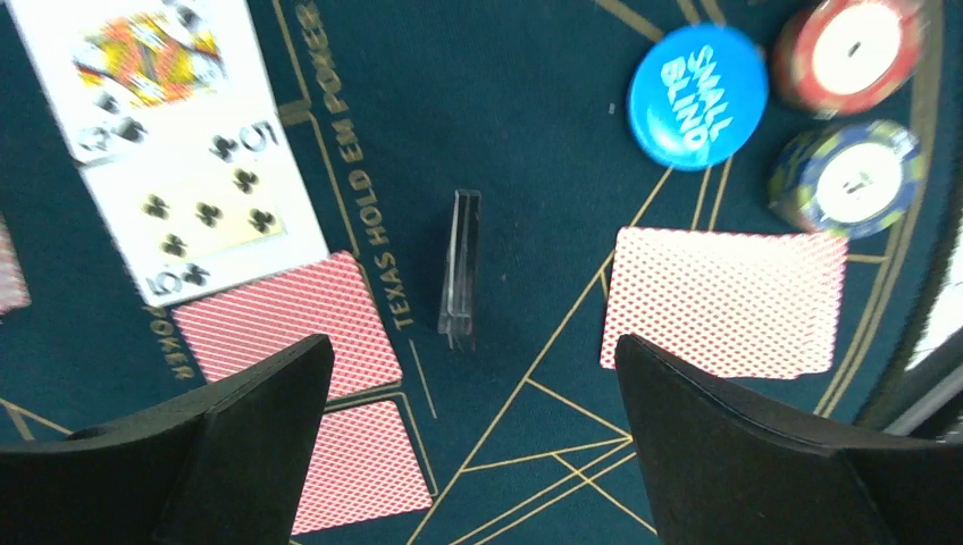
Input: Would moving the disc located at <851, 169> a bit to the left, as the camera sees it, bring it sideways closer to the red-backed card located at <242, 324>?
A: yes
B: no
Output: A
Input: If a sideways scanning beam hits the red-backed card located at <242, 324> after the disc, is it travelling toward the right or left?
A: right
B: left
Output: B
